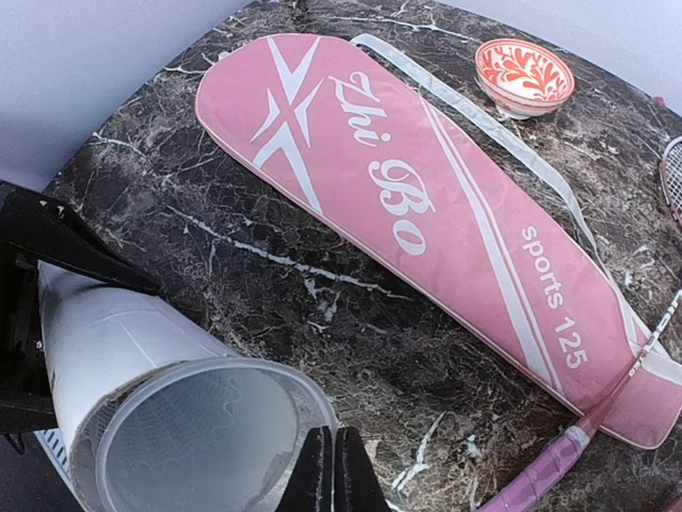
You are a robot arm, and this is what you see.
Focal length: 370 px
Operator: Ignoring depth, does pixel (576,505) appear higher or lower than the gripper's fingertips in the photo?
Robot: lower
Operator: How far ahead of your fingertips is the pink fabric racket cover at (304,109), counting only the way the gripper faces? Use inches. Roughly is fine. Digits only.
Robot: 15
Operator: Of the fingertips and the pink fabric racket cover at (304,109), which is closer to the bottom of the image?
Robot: the fingertips
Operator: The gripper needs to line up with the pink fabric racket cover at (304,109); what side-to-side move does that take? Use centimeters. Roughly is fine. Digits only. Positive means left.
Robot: 3
